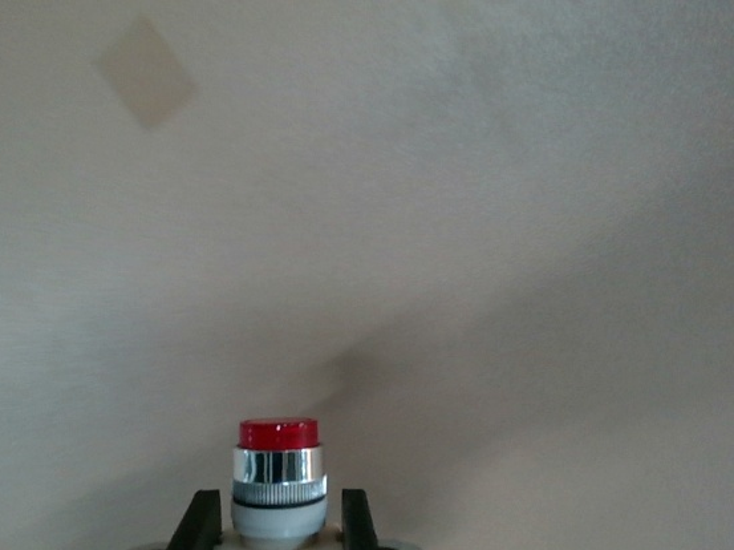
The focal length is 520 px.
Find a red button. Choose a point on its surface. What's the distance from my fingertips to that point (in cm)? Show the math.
Where the fingertips would meet: at (281, 519), depth ~ 16.4 cm
Red button: at (272, 435), depth ~ 14.5 cm
Ahead = object depth - fingertip depth = 14.5 - 16.4 = -1.9 cm
Right of the fingertips ~ -0.1 cm
Down from the fingertips ~ -3.1 cm
Distance = sqrt(ahead**2 + right**2 + down**2) = sqrt((-1.9)**2 + (-0.1)**2 + (-3.1)**2) = 3.6 cm
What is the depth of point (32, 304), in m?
0.18
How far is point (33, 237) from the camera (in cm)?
17.7
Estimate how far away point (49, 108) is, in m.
0.17
